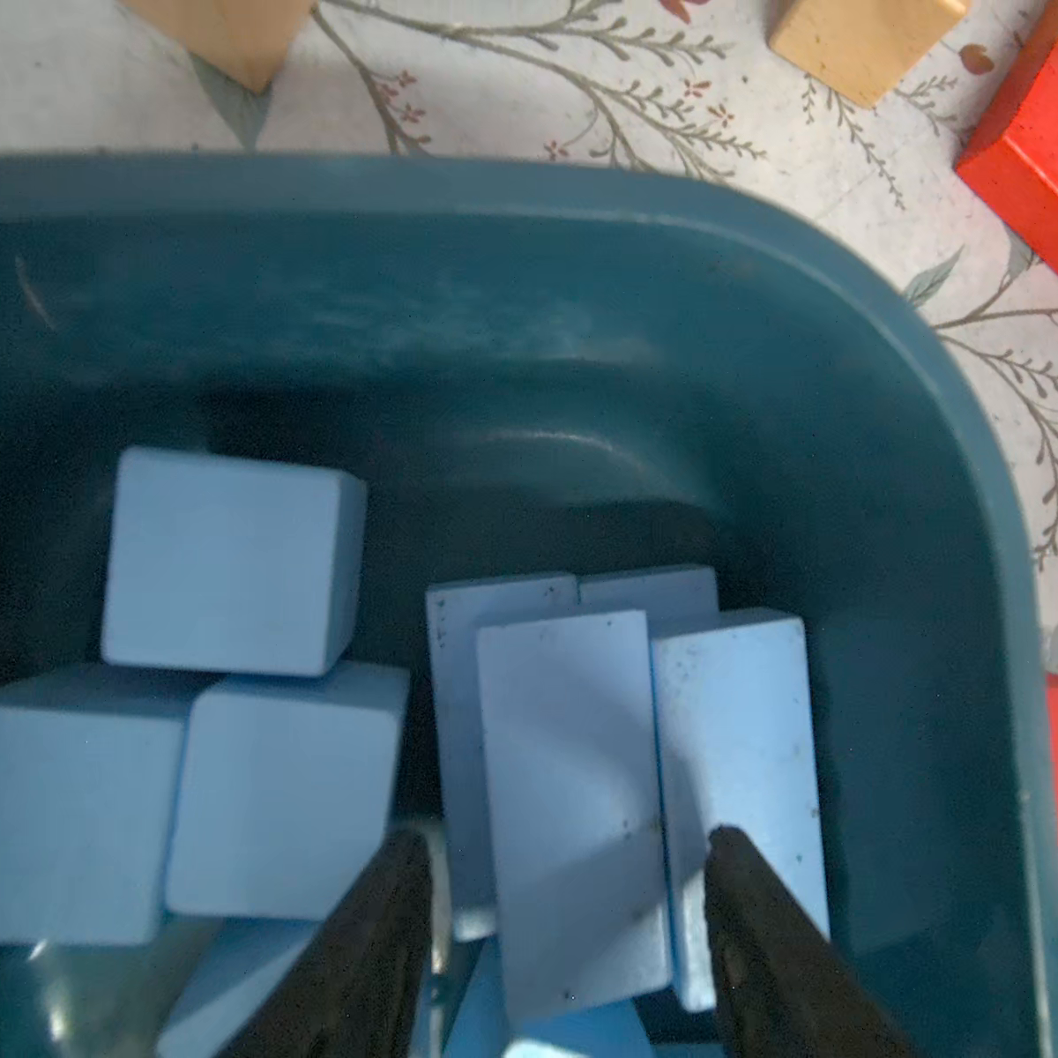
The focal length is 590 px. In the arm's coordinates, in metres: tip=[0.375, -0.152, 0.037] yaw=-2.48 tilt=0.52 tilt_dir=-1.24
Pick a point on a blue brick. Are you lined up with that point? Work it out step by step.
Blue brick: pixel (571, 733)
Spot straight below the gripper: (581, 858)
Offset right in the picture ≈ -0.002 m
Offset up in the picture ≈ 0.019 m
Picture right, in the arm's axes = (cos(yaw), sin(yaw)) = (cos(-2.48), sin(-2.48)) = (-0.789, -0.614)
Picture up, in the arm's axes = (-sin(yaw), cos(yaw)) = (0.614, -0.789)
Move = offset right * picture right + offset up * picture up = -0.002 * (-0.789, -0.614) + 0.019 * (0.614, -0.789) = (0.013, -0.014) m
Target = tip + move = (0.375, -0.152) + (0.013, -0.014) = (0.388, -0.166) m
Distance to move = sqrt(0.013^2 + (-0.014)^2) = 0.019 m
Lined up (within 0.02 m)? 0.019 < 0.02, so yes
